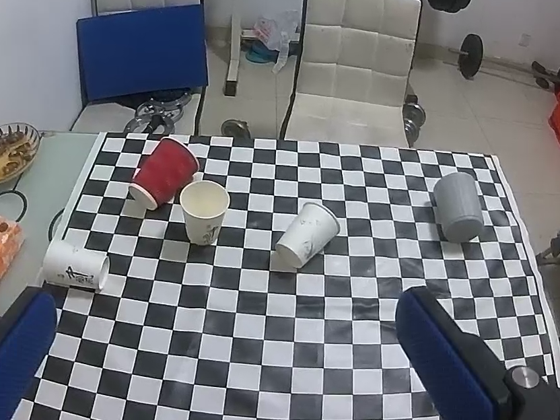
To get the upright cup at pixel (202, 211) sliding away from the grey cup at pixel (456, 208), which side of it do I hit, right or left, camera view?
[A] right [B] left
A
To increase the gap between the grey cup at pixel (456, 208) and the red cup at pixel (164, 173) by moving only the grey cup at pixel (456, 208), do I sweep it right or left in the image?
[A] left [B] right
B
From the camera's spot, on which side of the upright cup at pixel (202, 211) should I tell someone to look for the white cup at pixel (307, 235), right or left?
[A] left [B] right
B
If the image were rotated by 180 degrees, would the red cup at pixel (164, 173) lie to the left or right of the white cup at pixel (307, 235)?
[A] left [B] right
B
